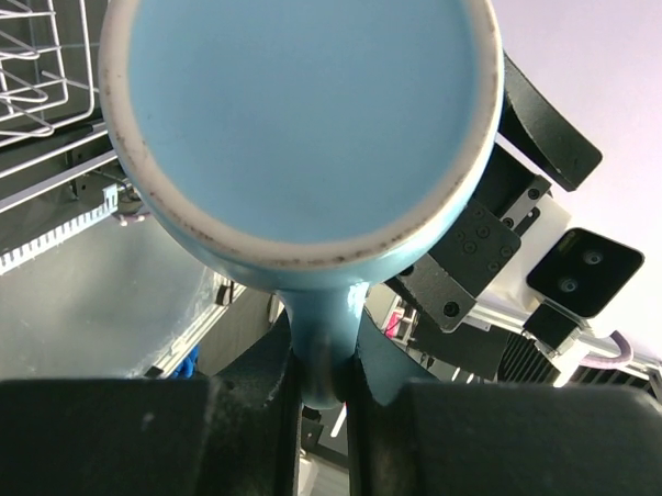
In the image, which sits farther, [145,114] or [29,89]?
[29,89]

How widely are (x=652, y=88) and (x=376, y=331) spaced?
0.72m

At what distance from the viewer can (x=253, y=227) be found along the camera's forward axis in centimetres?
6.1

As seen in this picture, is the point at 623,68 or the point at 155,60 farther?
the point at 623,68

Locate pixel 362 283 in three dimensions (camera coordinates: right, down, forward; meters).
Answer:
(0.005, 0.006, 0.072)

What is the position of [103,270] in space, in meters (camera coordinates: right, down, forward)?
(-0.323, 0.032, 0.610)

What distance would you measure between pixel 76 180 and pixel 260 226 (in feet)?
1.73

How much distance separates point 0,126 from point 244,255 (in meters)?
0.46

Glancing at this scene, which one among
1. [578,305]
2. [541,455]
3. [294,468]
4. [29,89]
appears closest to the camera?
[541,455]

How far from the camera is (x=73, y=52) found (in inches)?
17.49

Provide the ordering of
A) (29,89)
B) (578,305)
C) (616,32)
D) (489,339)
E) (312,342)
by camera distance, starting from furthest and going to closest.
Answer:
(489,339) → (616,32) → (29,89) → (578,305) → (312,342)

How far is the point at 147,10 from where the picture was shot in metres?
0.07

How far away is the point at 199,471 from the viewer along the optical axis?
1.18 inches

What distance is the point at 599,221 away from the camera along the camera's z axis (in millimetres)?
713

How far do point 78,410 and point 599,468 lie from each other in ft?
0.13

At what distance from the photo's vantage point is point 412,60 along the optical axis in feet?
0.21

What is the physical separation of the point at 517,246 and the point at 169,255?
0.68m

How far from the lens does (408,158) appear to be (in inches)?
2.51

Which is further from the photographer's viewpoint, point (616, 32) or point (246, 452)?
point (616, 32)

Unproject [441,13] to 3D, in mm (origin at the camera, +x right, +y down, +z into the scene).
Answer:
(17, -37, 66)

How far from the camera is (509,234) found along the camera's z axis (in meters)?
0.21

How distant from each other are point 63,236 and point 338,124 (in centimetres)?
55.4

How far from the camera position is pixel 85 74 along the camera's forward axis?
0.47 meters
